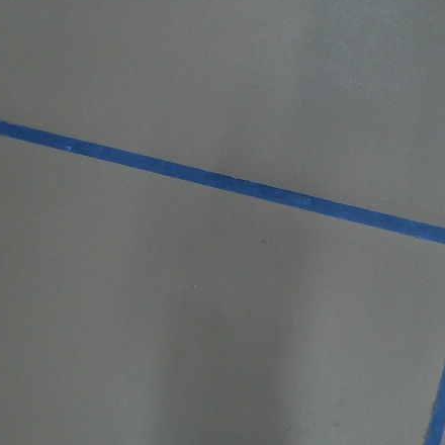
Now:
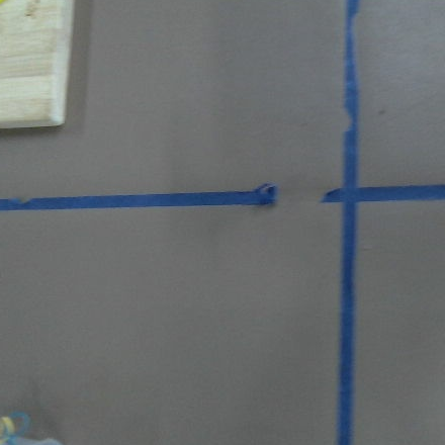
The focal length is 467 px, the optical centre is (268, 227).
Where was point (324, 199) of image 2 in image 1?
out of view
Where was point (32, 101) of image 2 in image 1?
out of view
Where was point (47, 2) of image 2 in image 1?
out of view
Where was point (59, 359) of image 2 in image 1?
out of view
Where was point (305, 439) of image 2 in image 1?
out of view
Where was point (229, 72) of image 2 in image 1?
out of view
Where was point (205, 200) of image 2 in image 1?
out of view
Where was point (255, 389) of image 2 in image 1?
out of view
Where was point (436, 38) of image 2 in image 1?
out of view
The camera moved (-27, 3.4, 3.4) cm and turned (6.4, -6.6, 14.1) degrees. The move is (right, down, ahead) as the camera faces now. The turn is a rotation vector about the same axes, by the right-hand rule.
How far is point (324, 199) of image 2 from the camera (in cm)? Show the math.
In image 1: out of view, so can't triangulate
Depth by eye: about 33.7 cm
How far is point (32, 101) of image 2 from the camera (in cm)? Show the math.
In image 1: out of view, so can't triangulate
Depth by eye: about 37.6 cm
